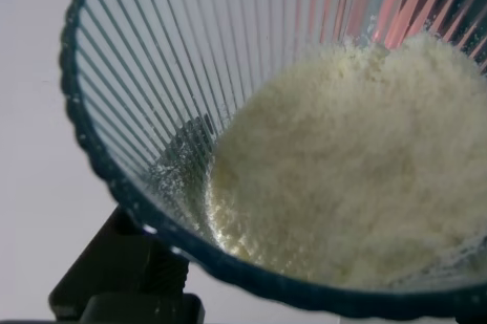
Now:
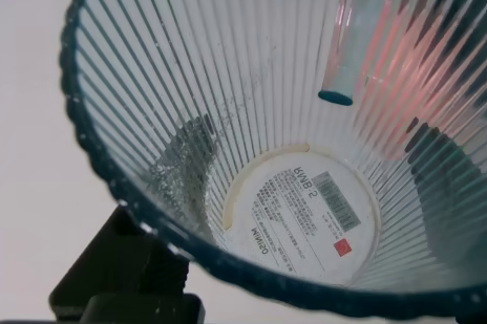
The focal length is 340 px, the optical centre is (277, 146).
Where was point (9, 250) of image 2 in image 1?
out of view
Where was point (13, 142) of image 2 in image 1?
out of view
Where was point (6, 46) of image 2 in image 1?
out of view
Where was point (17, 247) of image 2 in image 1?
out of view
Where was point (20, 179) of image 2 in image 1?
out of view
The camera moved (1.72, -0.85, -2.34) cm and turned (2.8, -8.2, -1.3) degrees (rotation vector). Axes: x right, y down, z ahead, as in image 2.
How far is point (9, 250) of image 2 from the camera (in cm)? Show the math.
Match in image 1: out of view, so can't triangulate
Depth ≈ 29.6 cm
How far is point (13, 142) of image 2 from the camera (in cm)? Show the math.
Match in image 1: out of view, so can't triangulate
Depth ≈ 31.1 cm
